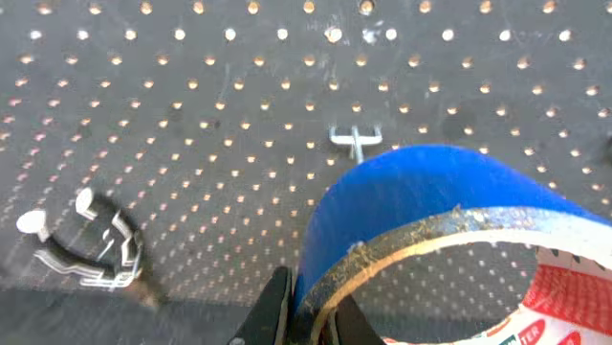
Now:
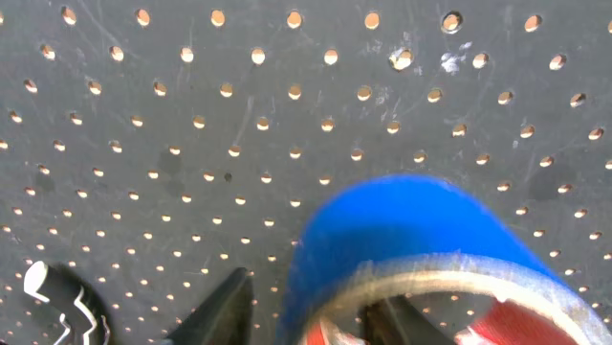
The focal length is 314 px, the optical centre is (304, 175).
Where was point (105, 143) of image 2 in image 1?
[126, 100]
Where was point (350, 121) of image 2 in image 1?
[302, 80]
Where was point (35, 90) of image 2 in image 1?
[75, 62]
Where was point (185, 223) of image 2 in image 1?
[190, 160]
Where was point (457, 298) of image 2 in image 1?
hidden
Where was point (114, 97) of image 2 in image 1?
[130, 66]
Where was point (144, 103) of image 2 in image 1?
[152, 70]
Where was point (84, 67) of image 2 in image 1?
[107, 44]
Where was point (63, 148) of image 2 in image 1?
[97, 104]
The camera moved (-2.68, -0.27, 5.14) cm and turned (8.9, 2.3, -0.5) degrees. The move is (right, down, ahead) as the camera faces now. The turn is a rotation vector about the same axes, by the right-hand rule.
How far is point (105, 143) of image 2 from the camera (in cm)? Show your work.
In image 1: (126, 100)
Lens distortion: small
Corrected for the turn = (126, 100) rotated by (-8.9, -2.3, 0.5) degrees = (114, 147)
Parallax in x = 114 - 105 = 9 px, too small to triangulate
Depth ≈ 13.8 cm
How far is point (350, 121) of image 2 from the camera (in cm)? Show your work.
In image 1: (302, 80)
Lens distortion: small
Corrected for the turn = (302, 80) rotated by (-8.9, -2.3, 0.5) degrees = (290, 131)
Parallax in x = 290 - 350 = -60 px
Pixels from centre = 290 - 304 = -14 px
Depth = (focal length · move right - pixels from centre · move ahead) / parallax = (314 · (-2.68) - (-14) · 5.14) / (-60) = (-841.52 - (-71.96)) / (-60) = -769.56 / (-60) = 12.8 cm
